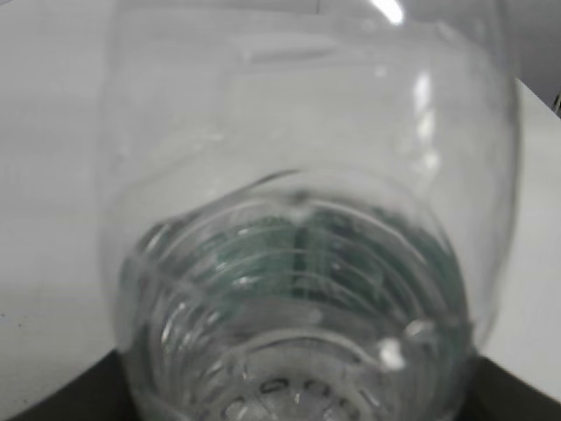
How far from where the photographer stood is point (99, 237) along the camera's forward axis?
218 mm

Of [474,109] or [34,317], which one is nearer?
[34,317]

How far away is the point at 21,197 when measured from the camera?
0.780 ft

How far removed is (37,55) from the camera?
0.412 m

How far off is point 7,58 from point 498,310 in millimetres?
444

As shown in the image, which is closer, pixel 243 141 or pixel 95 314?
pixel 95 314

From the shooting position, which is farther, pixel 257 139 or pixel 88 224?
pixel 257 139

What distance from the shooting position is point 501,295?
0.658 feet

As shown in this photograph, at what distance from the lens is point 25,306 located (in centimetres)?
18.0

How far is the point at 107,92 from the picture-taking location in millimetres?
353

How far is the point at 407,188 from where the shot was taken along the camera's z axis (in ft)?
0.905

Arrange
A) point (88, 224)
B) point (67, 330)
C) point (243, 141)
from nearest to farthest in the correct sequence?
point (67, 330) < point (88, 224) < point (243, 141)

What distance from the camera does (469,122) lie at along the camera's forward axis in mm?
345

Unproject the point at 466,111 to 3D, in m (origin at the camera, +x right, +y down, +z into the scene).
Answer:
(0.154, -0.070, 0.359)

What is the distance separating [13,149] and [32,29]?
0.268 m

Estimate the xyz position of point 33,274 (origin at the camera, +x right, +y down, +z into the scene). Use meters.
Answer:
(-0.110, 0.035, 0.194)

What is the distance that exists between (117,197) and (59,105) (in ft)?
0.414

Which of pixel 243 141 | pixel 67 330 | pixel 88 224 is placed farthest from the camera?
pixel 243 141

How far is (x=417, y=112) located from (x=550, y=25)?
0.452m

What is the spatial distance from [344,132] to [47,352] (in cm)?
23.7

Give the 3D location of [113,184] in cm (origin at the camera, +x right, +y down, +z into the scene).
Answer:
(-10.2, -0.7, 26.4)

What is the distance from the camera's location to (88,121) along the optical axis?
1.028ft

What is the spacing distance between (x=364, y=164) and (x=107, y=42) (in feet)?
1.038
